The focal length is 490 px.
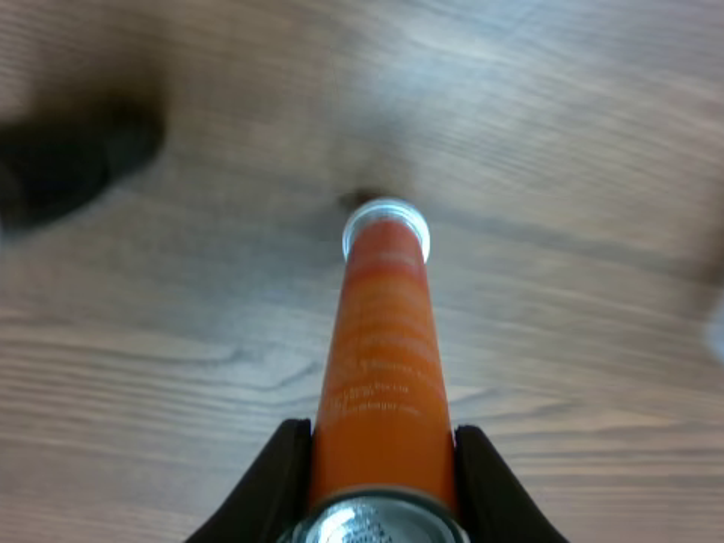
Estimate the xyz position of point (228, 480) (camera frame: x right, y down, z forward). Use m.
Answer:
(-0.075, 0.118, 0.279)

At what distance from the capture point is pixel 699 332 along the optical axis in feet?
0.804

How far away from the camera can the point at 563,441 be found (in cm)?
27.3

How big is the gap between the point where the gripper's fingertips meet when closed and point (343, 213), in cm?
13.5

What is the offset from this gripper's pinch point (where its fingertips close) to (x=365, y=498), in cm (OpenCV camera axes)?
(-0.2, -0.1, -2.4)

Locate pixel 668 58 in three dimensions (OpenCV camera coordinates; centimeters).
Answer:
(12.4, -8.6, 19.1)

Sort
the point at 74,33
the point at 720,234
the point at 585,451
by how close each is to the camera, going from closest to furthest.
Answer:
the point at 74,33
the point at 720,234
the point at 585,451

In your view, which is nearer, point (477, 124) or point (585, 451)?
point (477, 124)

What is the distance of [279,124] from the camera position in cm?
20.0

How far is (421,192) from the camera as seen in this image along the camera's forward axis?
0.212 m

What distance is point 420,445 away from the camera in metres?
0.081

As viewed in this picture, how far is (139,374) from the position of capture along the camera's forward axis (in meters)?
0.248

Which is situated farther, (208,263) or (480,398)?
(480,398)

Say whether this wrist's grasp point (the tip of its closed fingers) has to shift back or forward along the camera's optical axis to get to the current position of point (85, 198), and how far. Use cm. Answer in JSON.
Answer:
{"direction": "forward", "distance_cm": 5.5}

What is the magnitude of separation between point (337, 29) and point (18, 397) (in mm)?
235

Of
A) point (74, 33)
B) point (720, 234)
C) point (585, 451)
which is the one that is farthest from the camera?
point (585, 451)

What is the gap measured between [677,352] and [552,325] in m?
0.073

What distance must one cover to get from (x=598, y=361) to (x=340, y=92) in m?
0.186

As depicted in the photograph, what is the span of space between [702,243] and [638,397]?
3.58 inches

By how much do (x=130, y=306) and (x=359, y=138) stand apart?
0.132 meters

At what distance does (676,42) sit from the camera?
0.619ft

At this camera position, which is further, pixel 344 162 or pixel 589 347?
pixel 589 347

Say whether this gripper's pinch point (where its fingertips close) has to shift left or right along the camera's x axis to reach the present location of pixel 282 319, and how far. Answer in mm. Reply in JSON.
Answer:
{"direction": "left", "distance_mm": 41}

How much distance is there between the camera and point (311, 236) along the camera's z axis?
220mm

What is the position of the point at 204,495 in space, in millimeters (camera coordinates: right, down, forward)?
(-90, 128, 283)

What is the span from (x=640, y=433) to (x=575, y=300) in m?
0.103

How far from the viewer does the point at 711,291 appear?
0.772 ft
